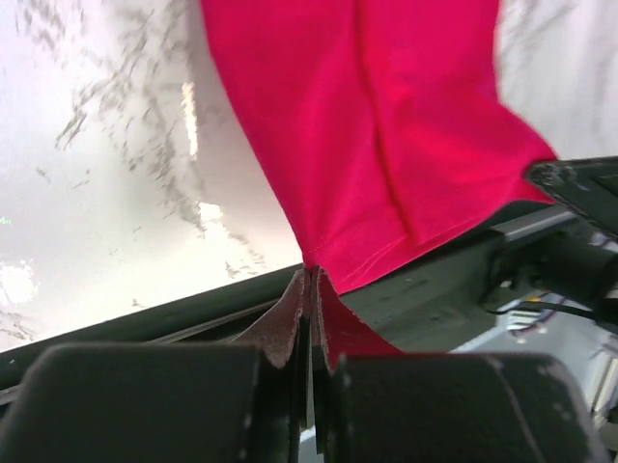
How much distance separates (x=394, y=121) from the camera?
22.5 cm

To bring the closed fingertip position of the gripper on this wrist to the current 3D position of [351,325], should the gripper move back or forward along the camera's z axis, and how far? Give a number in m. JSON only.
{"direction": "back", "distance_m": 0.058}

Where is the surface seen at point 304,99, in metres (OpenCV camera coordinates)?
(-0.005, -0.069, 0.195)

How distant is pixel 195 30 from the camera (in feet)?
0.564

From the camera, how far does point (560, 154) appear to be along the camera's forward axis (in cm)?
37.5

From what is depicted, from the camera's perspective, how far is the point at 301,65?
0.636 ft

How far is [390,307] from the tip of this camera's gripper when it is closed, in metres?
0.178

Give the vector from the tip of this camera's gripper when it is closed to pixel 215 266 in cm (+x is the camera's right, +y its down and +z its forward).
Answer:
(-5.5, 0.1, 6.9)

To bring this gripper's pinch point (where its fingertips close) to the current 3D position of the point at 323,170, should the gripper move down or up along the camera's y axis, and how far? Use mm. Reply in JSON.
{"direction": "up", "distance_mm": 52}

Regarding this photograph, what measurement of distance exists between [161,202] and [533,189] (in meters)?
0.234

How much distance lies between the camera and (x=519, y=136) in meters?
0.248

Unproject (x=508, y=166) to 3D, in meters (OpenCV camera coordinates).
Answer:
(0.127, -0.044, 0.247)

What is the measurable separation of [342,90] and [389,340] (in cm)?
21.0

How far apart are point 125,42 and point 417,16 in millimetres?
165

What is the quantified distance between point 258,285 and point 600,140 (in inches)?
16.06

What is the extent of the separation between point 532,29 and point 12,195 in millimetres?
355

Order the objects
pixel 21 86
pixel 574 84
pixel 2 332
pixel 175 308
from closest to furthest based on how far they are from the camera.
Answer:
pixel 21 86 → pixel 2 332 → pixel 175 308 → pixel 574 84

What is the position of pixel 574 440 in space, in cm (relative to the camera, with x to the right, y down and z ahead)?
(2.0, 1.6, 2.9)

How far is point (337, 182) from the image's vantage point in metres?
0.205

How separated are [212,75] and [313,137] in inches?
2.27

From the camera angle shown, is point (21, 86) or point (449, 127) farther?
point (449, 127)

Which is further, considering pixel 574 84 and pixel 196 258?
pixel 574 84

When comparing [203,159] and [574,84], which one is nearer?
[203,159]

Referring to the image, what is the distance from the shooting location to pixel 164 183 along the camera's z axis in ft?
0.616

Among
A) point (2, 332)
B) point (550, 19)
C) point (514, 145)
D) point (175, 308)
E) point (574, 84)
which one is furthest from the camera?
point (574, 84)

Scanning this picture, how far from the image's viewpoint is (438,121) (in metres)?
0.234

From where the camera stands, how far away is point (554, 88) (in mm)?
332
